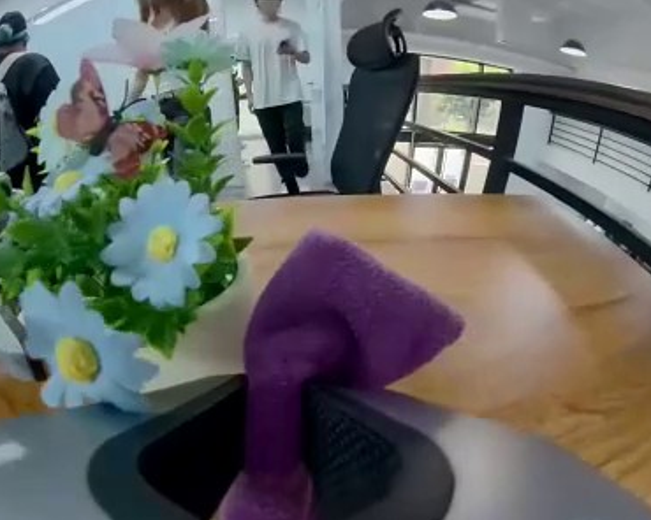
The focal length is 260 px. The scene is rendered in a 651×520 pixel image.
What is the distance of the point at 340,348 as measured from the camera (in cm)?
10.4

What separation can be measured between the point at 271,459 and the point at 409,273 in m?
0.20

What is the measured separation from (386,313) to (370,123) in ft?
2.87

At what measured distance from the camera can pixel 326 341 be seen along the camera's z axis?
10.2 centimetres

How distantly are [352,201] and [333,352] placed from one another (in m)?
0.32

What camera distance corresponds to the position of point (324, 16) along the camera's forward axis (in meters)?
1.84

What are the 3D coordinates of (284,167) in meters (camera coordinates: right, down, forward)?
(-0.185, -0.431, 1.179)

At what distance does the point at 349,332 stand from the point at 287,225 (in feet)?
0.80

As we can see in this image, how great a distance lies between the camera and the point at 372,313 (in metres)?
0.10

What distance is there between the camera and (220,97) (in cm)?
217.7

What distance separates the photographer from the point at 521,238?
12.34 inches

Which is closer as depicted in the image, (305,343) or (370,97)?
(305,343)

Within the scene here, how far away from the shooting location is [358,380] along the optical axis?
0.351 ft

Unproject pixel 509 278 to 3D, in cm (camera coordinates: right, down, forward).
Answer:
(18.5, 2.0, 24.9)

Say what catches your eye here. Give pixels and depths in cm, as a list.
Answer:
- purple cloth (315,325): 10.3 cm

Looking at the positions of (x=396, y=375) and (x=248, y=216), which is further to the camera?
(x=248, y=216)

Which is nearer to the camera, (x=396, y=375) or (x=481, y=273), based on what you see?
(x=396, y=375)

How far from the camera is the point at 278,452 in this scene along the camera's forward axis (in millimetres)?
91
